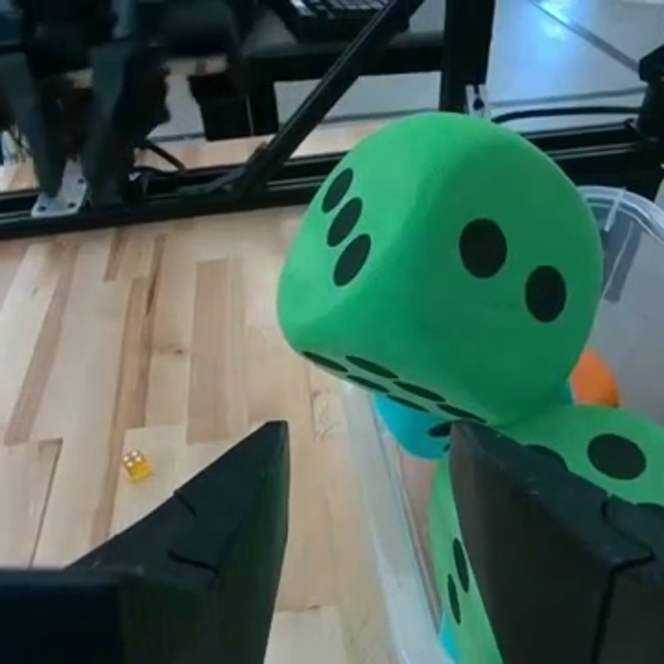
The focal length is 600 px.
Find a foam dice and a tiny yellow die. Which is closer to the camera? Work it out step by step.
Foam dice: pixel (438, 292), depth ~ 16.0 cm
Tiny yellow die: pixel (139, 469), depth ~ 39.3 cm
Compare the depths: 16.0 < 39.3
Answer: foam dice
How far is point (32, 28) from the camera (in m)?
0.32
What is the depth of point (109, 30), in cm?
32.8
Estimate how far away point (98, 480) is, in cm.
39.1
